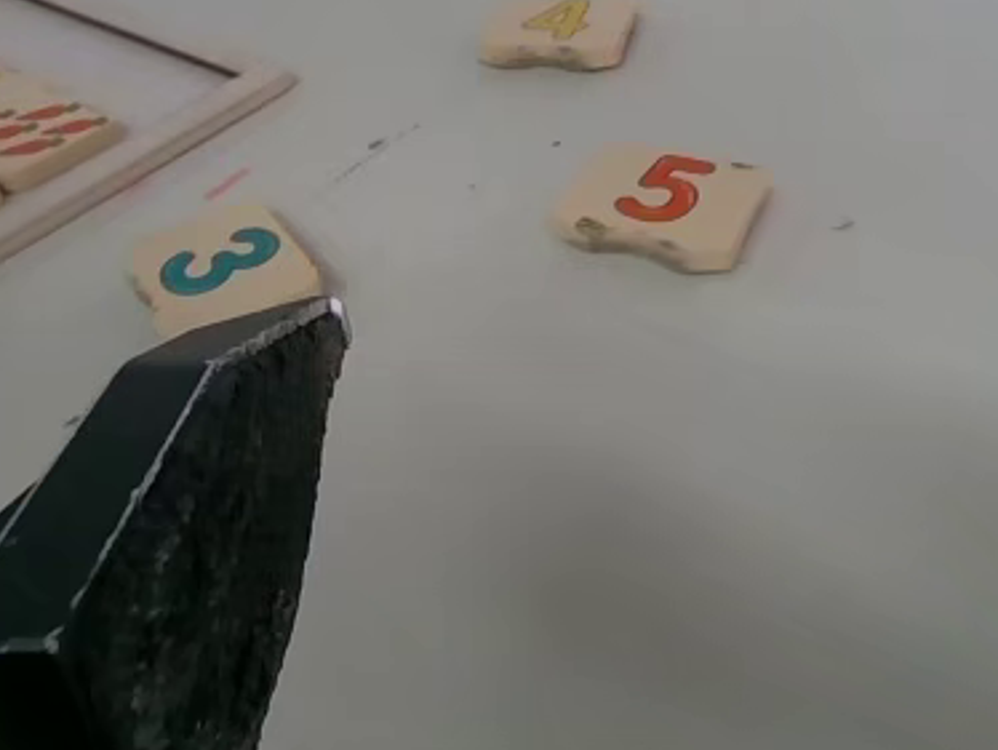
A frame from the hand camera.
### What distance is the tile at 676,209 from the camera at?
189 mm from the camera.

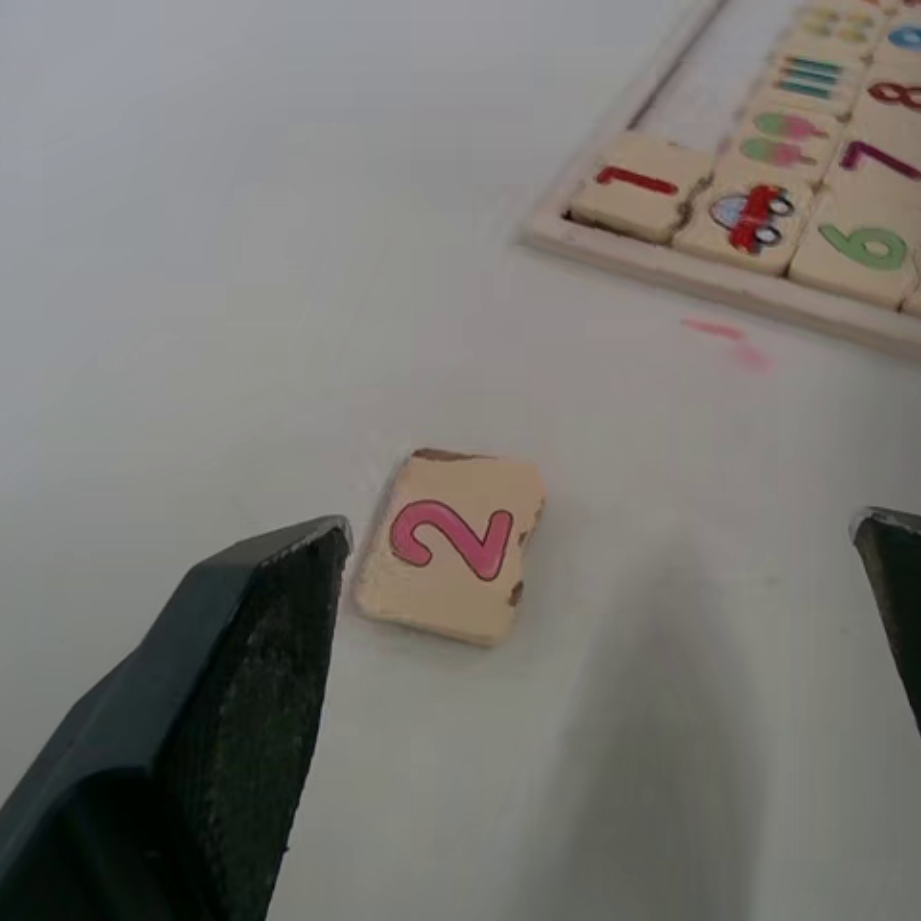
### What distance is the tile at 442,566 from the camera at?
133 mm from the camera.

